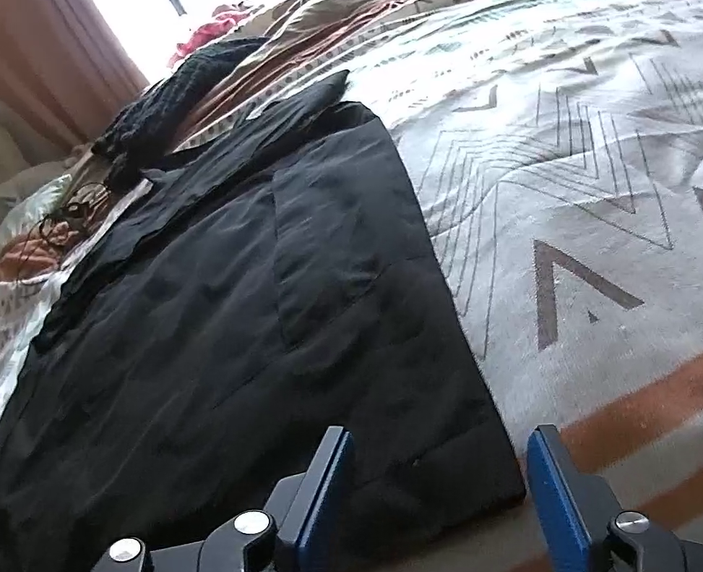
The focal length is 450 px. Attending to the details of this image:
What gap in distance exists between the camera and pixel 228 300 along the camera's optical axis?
0.781 ft

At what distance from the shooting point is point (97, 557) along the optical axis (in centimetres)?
15.5

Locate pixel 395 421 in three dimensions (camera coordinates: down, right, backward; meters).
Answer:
(0.040, 0.013, -0.129)

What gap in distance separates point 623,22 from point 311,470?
42.6cm

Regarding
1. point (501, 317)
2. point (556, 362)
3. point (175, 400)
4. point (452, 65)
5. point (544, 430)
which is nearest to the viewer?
point (544, 430)

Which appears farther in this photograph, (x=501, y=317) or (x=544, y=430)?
(x=501, y=317)

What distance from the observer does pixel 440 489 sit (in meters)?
0.11

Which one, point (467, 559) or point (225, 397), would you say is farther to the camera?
point (225, 397)

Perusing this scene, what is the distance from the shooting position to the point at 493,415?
0.11m

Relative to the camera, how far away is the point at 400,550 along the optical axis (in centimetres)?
10.9

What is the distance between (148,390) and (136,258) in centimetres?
26.5

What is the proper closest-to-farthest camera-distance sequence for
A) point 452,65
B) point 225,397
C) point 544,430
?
point 544,430
point 225,397
point 452,65

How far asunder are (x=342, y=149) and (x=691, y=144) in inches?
8.81

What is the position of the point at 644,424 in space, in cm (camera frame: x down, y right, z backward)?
(3.7, 7.8, -9.7)

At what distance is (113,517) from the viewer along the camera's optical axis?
0.16 metres

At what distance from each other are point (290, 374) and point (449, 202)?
11.3 centimetres

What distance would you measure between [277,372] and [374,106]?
319mm

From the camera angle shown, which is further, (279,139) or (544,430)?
(279,139)

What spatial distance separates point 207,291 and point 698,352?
0.25 metres

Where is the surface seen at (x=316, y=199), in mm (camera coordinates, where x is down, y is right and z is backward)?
(-52, -22, -265)

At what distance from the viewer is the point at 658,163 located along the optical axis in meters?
0.16

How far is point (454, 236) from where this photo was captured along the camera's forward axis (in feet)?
0.63

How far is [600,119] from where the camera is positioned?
0.643 ft
